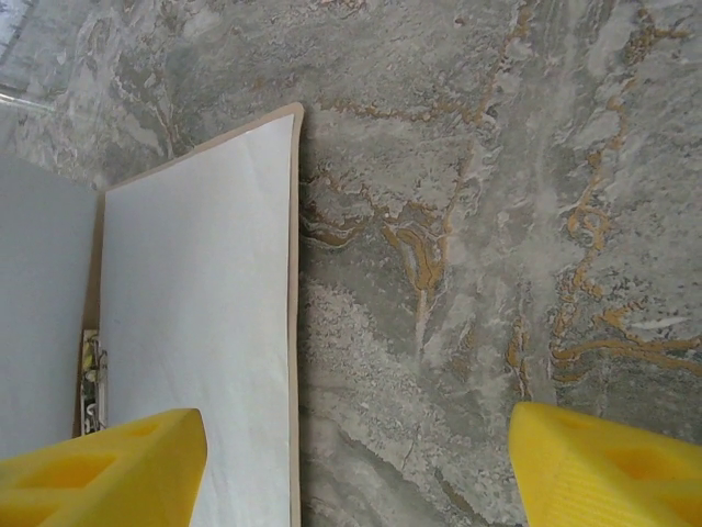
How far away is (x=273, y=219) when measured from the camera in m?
0.19

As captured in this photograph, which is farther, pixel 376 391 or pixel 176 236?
pixel 176 236

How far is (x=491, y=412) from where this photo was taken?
0.12 m

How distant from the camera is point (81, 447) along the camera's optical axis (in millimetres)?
73

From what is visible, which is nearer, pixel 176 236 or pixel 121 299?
pixel 176 236

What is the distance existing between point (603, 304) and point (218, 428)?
0.589ft

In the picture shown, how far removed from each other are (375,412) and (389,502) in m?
0.03

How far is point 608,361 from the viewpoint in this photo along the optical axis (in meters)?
0.10

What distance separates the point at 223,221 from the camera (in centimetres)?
21.4

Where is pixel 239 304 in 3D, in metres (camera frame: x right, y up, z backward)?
(-0.053, -0.019, -0.202)

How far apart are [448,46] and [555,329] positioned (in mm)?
94

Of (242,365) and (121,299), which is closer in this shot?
(242,365)

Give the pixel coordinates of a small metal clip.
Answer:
[89,379]

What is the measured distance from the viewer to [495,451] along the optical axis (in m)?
0.12

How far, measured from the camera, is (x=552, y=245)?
4.47 inches

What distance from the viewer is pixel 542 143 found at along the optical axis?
11.6cm

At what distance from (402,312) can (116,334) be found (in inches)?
9.25

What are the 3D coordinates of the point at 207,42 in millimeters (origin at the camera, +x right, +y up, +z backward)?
(-80, 122, -234)
